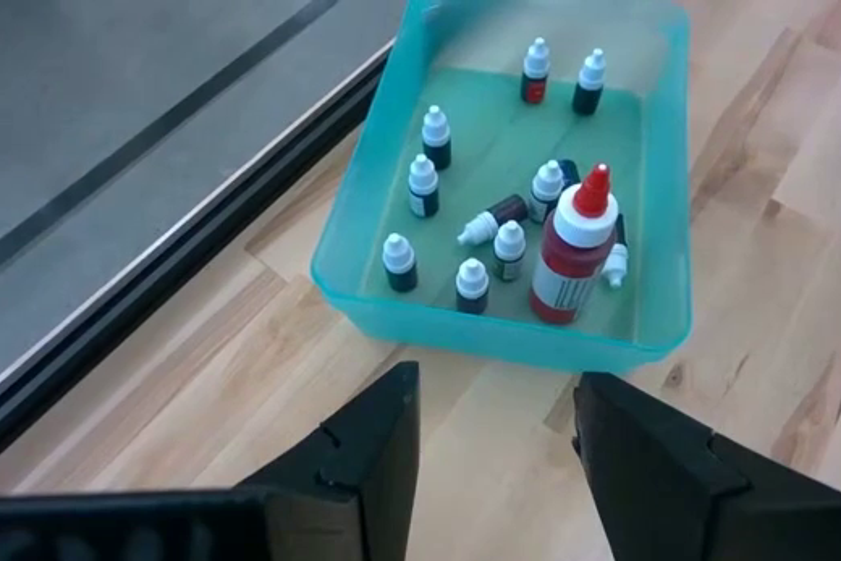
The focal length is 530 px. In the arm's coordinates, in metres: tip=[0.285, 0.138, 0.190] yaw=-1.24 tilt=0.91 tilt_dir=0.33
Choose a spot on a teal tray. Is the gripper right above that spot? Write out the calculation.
Teal tray: pixel (463, 39)
Going straight down, the gripper lands at: (476, 526)
Offset right in the picture ~ -0.004 m
Offset up in the picture ~ 0.337 m
Picture right, in the arm's axes = (cos(yaw), sin(yaw)) = (cos(-1.24), sin(-1.24)) = (0.325, -0.946)
Picture up, in the arm's axes = (-sin(yaw), cos(yaw)) = (0.946, 0.325)
Move = offset right * picture right + offset up * picture up = -0.004 * (0.325, -0.946) + 0.337 * (0.946, 0.325) = (0.318, 0.113) m
Goal = tip + move = (0.285, 0.138) + (0.318, 0.113) = (0.603, 0.251) m
Length of the move = sqrt(0.318**2 + 0.113**2) = 0.337 m
Lined up (within 0.02 m)? 0.337 >= 0.02, so no
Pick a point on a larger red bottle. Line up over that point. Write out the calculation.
Larger red bottle: pixel (578, 240)
Going straight down, the gripper lands at: (476, 526)
Offset right in the picture ~ 0.046 m
Offset up in the picture ~ 0.107 m
Picture right, in the arm's axes = (cos(yaw), sin(yaw)) = (cos(-1.24), sin(-1.24)) = (0.325, -0.946)
Picture up, in the arm's axes = (-sin(yaw), cos(yaw)) = (0.946, 0.325)
Move = offset right * picture right + offset up * picture up = 0.046 * (0.325, -0.946) + 0.107 * (0.946, 0.325) = (0.116, -0.009) m
Goal = tip + move = (0.285, 0.138) + (0.116, -0.009) = (0.401, 0.129) m
Length of the move = sqrt(0.116**2 + (-0.009)**2) = 0.116 m
Lined up to begin with (within 0.02 m)? 0.116 >= 0.02, so no
